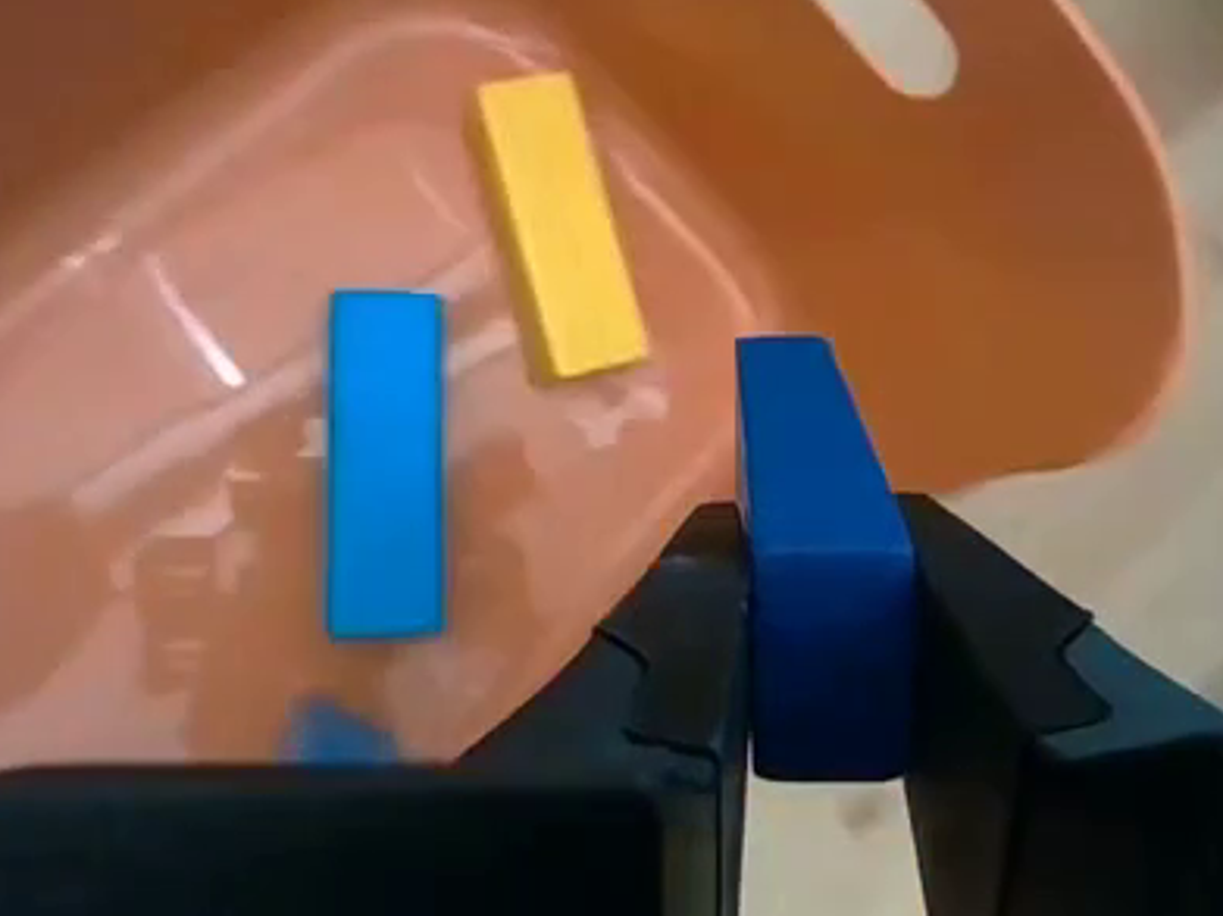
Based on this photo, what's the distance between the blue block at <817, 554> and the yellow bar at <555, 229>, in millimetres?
About 168 mm, straight-line.
